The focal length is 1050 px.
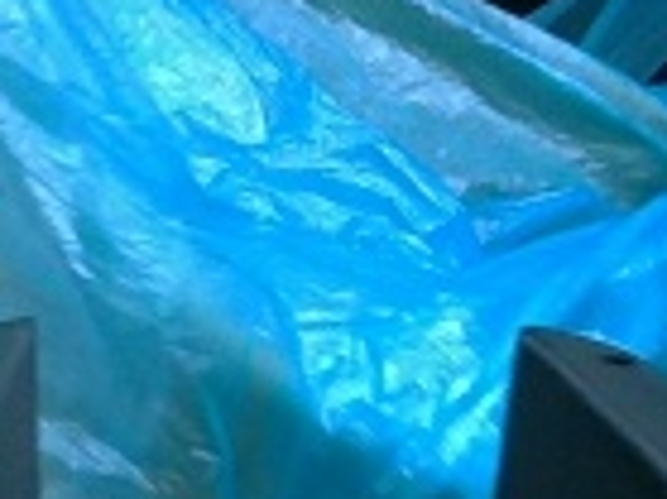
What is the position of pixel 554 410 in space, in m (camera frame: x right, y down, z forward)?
(0.019, 0.014, 0.095)

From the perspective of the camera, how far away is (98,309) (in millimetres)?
141

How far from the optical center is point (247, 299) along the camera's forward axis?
13.9 centimetres

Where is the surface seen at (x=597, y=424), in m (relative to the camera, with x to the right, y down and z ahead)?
(0.021, 0.014, 0.088)

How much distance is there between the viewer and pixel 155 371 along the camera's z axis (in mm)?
138

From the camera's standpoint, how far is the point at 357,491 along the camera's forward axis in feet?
0.424

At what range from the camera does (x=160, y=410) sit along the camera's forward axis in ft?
0.452

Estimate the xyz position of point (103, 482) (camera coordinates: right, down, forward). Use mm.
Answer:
(-32, 32, 140)

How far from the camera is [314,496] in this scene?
0.432 ft

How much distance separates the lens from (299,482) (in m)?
0.132

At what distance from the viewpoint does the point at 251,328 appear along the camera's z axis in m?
0.136

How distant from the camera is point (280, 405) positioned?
0.431 feet
